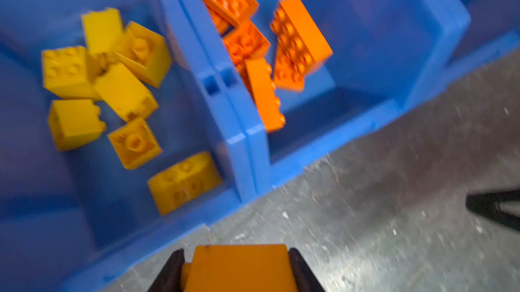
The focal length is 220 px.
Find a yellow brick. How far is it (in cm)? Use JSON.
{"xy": [123, 92], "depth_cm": 19.1}
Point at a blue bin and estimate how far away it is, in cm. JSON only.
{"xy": [40, 221], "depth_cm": 15.1}
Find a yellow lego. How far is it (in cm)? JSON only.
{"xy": [75, 123], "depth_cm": 18.9}
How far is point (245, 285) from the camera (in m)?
0.074
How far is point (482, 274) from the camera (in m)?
0.223
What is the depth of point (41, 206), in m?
0.157
